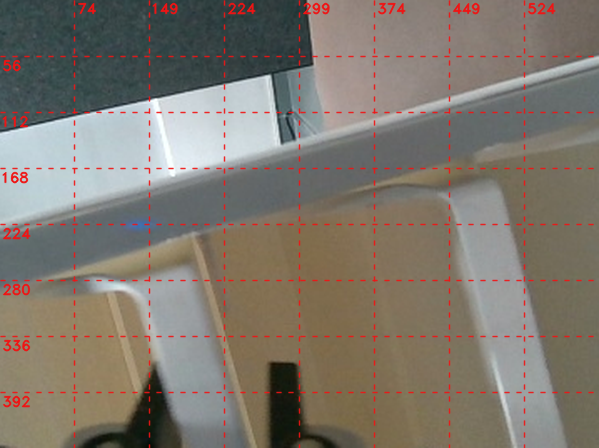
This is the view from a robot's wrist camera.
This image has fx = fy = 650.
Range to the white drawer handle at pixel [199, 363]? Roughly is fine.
Roughly 135 millimeters.
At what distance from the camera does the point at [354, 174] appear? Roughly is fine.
Roughly 133 millimeters.
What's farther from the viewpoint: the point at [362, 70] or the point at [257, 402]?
The point at [362, 70].
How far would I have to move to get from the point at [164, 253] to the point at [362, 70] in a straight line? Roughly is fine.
Roughly 369 millimeters.
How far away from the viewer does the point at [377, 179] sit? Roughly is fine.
Roughly 134 millimeters.
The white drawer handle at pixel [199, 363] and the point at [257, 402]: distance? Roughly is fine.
Roughly 19 millimeters.
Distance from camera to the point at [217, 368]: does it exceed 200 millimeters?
No.
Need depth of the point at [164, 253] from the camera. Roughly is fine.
Roughly 129 millimeters.
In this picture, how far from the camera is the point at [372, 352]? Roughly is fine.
Roughly 213 millimeters.
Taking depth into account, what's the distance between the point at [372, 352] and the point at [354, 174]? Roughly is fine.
Roughly 96 millimeters.
